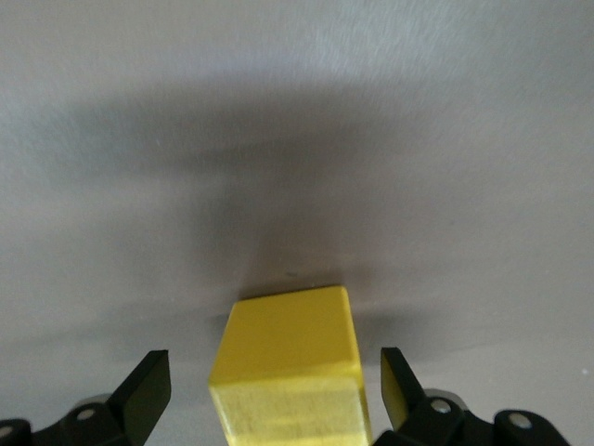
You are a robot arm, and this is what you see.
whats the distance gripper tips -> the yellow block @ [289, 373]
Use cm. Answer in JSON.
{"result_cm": 5.2}

